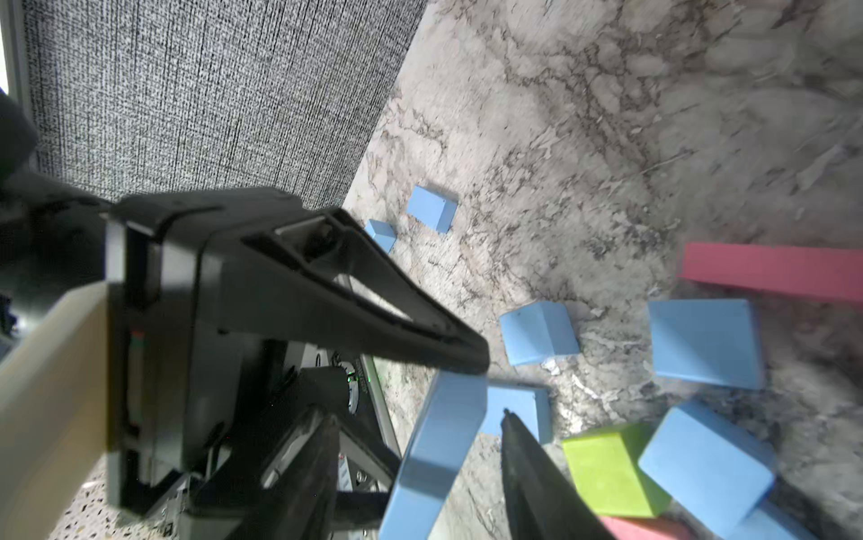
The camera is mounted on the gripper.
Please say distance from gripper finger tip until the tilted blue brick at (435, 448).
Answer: About 0.9 cm
